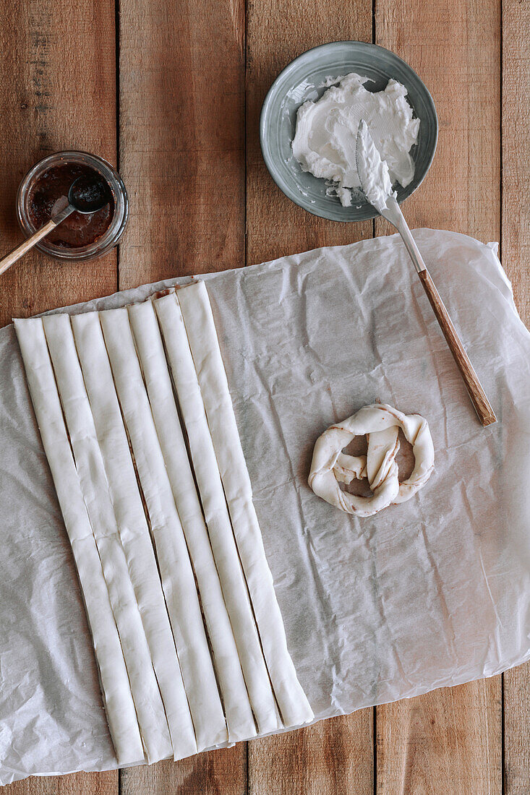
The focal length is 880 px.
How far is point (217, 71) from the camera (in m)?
0.619
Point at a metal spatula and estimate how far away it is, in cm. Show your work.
Position in the image: (395, 216)
Edges: (358, 126), (490, 423)
Apparent size = √((490 - 358)² + (423 - 126)²) = 325 px
Physical size ≈ 22.3 cm
Distance = focal length × physical size / apparent size = 880 × 22.3 / 325 = 60.4 cm
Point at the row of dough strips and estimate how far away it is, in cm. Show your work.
Position in the image: (161, 525)
Edges: (110, 310), (213, 744)
Apparent size = √((213 - 110)² + (744 - 310)²) = 446 px
Physical size ≈ 30.7 cm
Distance = focal length × physical size / apparent size = 880 × 30.7 / 446 = 60.6 cm
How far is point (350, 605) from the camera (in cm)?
61.3
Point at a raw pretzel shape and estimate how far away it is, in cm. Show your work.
Position in the image: (374, 459)
Edges: (311, 487), (429, 431)
Apparent size = √((429 - 311)² + (487 - 431)²) = 131 px
Physical size ≈ 9.0 cm
Distance = focal length × physical size / apparent size = 880 × 9.0 / 131 = 60.5 cm
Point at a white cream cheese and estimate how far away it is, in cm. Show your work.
Position in the image: (341, 128)
Edges: (293, 149), (418, 118)
Apparent size = √((418 - 293)² + (149 - 118)²) = 129 px
Physical size ≈ 8.9 cm
Distance = focal length × physical size / apparent size = 880 × 8.9 / 129 = 60.7 cm
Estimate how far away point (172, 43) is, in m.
0.616
